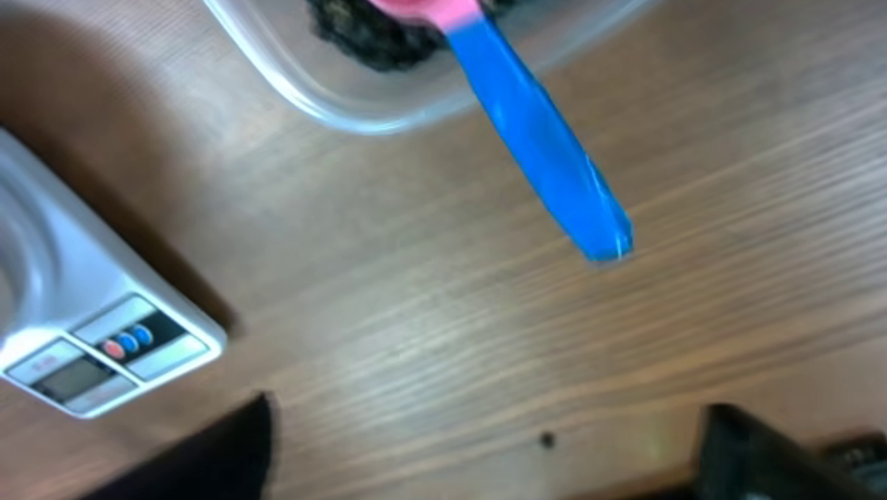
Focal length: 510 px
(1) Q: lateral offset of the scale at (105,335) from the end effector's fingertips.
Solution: left: 9.4 in
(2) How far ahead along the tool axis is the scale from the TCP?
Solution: approximately 7.1 in
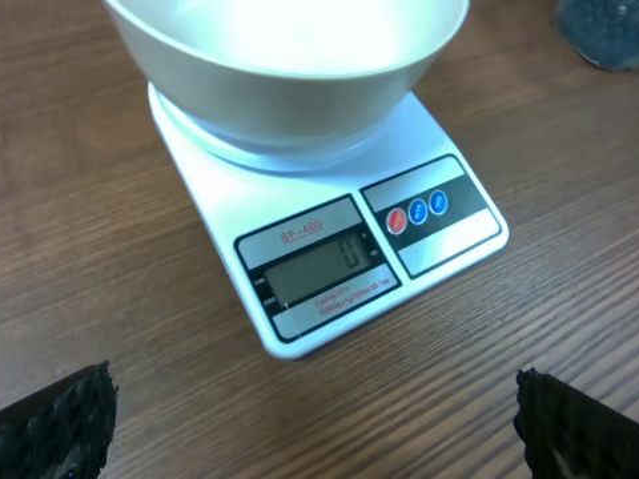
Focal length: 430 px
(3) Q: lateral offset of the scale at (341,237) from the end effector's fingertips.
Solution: right: 0.3 in
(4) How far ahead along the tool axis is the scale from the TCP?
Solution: approximately 5.1 in
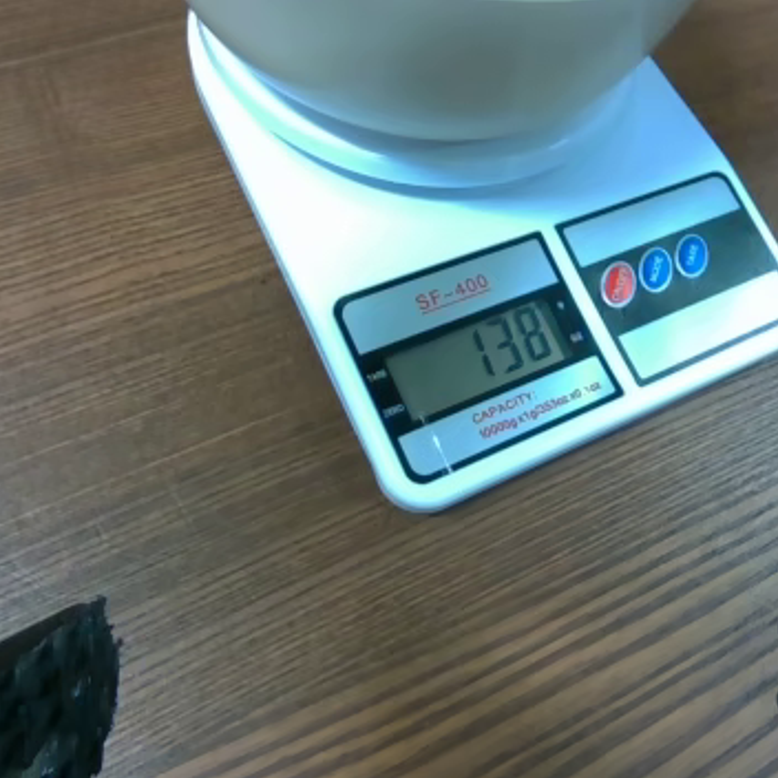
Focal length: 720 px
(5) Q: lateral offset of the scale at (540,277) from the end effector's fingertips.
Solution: right: 0.9 in
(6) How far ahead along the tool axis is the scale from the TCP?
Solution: approximately 5.3 in
